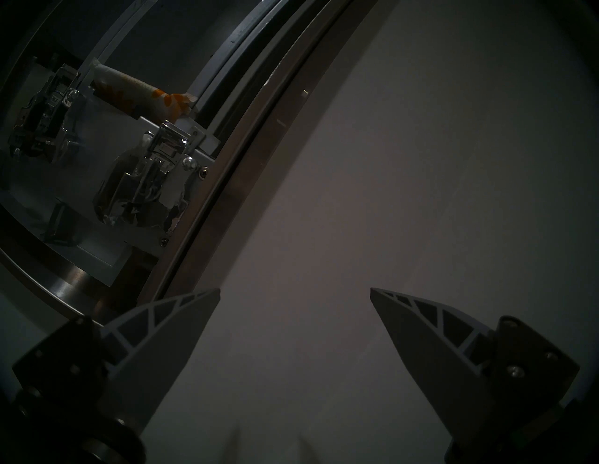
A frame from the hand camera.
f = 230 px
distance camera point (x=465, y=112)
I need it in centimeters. That's 30.2 cm.
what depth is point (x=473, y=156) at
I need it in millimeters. Approximately 312 mm.
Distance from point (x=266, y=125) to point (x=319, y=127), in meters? I'd say 0.060 m.
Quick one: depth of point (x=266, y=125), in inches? 9.2 in.
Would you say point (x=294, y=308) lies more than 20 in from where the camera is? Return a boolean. false
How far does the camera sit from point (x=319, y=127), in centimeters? About 25.2 cm.
